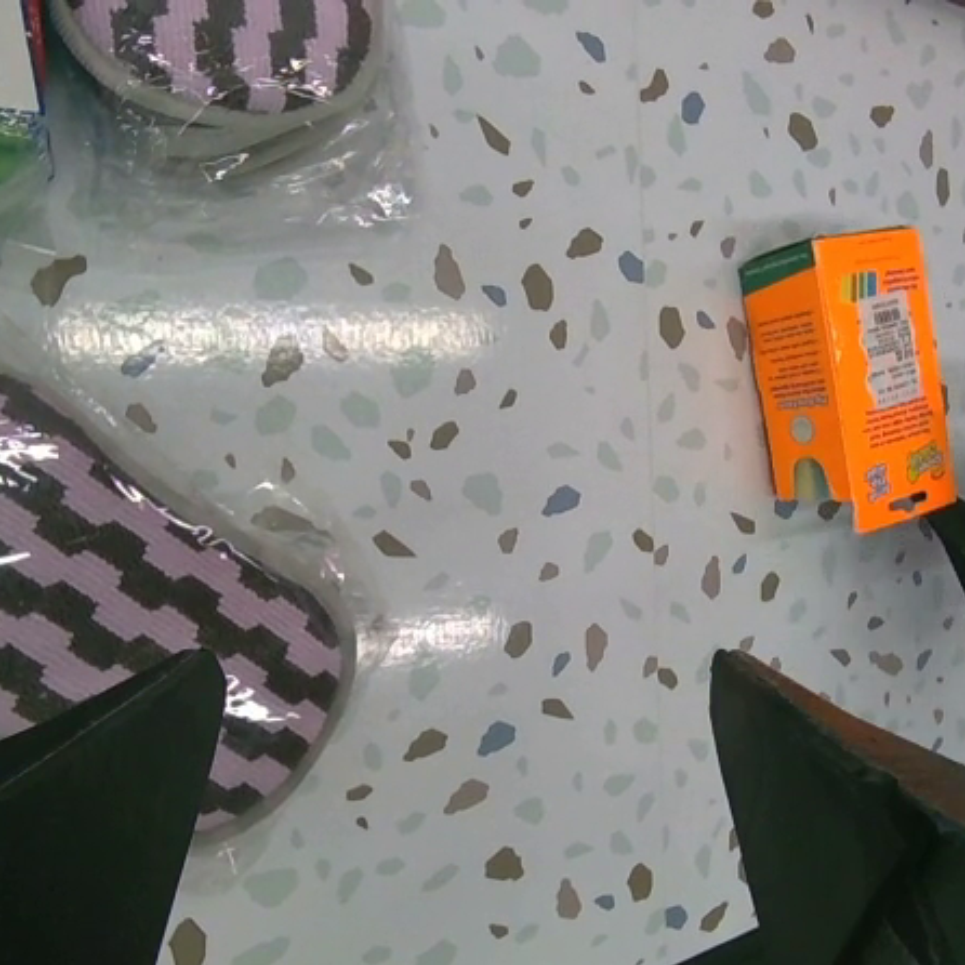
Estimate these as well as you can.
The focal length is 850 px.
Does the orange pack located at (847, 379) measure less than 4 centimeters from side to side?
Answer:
nope
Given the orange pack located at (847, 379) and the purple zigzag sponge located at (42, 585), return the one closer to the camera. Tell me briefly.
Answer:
I'd say the purple zigzag sponge.
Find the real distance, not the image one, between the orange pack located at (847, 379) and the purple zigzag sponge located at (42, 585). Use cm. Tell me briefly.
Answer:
Around 31.7 centimeters, point to point.
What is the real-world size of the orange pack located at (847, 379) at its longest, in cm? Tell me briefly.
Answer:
13.0 centimeters.
